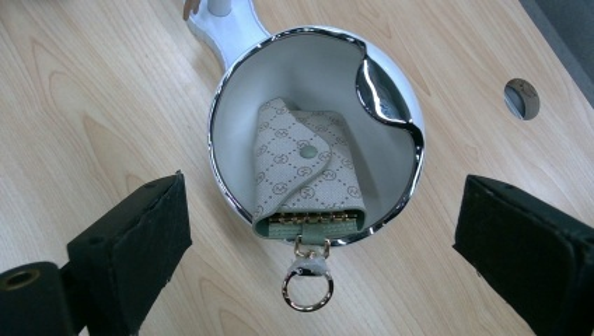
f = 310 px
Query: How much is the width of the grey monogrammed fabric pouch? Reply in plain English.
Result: Around 6.0 cm, I'd say.
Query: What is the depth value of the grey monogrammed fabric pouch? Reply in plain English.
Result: Somewhere near 16.5 cm.
